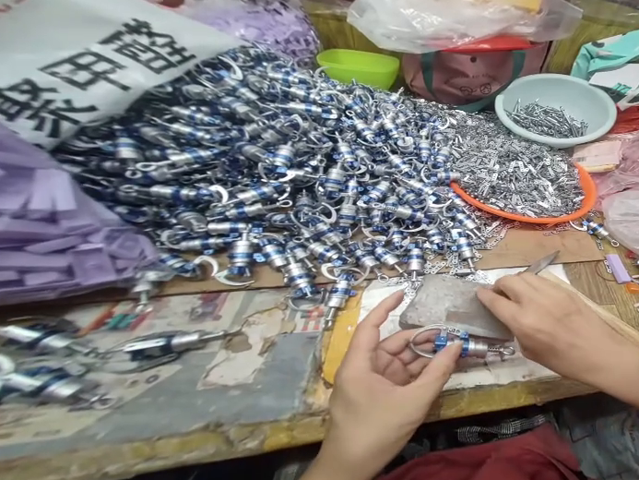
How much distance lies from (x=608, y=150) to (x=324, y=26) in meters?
0.666

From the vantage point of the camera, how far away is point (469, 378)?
0.277m

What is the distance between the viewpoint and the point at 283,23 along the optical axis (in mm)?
580

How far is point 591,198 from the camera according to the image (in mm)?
323

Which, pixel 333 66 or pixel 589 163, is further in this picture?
pixel 333 66

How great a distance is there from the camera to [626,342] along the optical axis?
149 mm

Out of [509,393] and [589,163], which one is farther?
[589,163]

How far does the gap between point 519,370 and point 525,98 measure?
61.1 centimetres

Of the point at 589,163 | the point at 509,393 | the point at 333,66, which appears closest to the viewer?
the point at 509,393

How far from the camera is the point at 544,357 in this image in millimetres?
180

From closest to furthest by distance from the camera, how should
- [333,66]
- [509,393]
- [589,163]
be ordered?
1. [509,393]
2. [589,163]
3. [333,66]

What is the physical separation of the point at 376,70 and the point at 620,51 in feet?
1.617

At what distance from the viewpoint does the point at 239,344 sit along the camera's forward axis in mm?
377

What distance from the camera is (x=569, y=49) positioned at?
1.236 ft

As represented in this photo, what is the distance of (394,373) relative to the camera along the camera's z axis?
0.251m

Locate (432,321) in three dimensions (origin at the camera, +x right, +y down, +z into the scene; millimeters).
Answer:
(90, 100, 269)

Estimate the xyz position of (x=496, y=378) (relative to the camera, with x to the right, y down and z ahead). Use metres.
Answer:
(0.152, 0.183, 0.265)

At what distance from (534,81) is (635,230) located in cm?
43.7

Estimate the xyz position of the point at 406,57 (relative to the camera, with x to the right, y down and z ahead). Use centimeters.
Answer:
(13.1, -46.8, 54.1)

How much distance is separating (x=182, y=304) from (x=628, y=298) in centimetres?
49.2

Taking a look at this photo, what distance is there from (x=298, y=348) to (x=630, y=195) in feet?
1.595

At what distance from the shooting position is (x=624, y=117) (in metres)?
0.318

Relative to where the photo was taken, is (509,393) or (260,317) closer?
(509,393)
